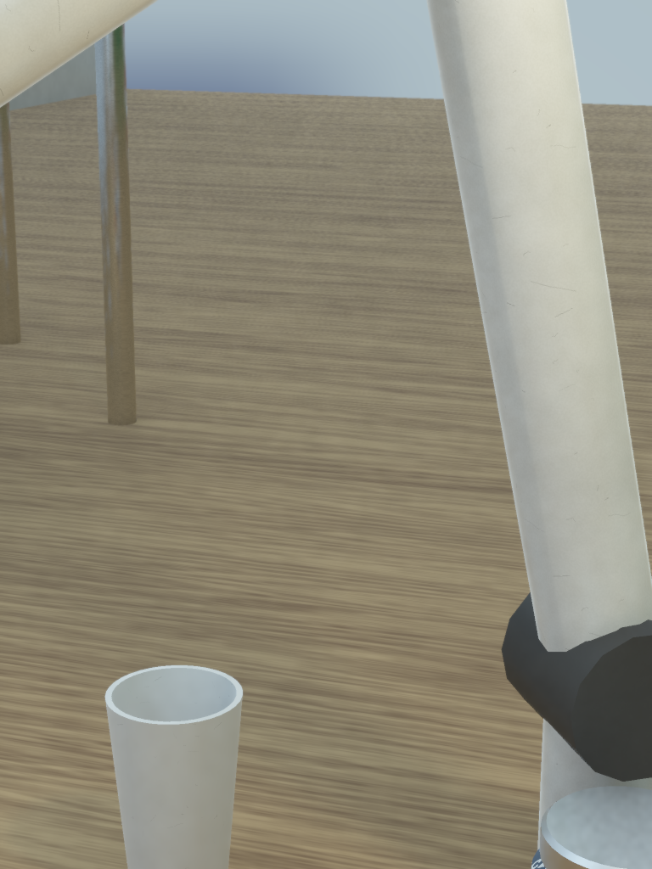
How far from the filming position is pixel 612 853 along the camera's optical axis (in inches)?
23.93

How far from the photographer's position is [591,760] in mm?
696

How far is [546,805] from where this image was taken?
0.739 meters

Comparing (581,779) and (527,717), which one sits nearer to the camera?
(581,779)

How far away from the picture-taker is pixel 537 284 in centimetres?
64.4

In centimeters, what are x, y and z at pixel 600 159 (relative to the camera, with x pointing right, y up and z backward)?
(59.4, 59.4, -363.4)

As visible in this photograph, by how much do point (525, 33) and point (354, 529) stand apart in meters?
0.777

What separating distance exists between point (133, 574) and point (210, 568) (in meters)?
0.058

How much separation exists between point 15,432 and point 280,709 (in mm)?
664

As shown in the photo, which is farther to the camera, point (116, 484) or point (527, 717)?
point (116, 484)

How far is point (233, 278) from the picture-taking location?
2353mm

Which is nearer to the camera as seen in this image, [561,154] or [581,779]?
[561,154]

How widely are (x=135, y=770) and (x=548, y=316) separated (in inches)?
11.72

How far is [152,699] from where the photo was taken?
82.6 centimetres

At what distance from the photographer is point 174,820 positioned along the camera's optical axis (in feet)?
2.576

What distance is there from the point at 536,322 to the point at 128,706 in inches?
11.82

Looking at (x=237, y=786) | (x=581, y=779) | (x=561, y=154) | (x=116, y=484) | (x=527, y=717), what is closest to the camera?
(x=561, y=154)

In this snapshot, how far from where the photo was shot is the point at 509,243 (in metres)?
0.641

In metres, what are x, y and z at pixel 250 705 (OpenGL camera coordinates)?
(-0.047, -0.169, -1.044)

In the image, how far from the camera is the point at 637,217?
288.1 cm

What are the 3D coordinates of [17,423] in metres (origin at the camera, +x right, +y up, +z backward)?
(-0.303, 0.011, -1.650)

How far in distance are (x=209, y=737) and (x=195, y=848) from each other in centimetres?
5.9

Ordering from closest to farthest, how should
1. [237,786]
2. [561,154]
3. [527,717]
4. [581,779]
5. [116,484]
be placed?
[561,154]
[581,779]
[237,786]
[527,717]
[116,484]
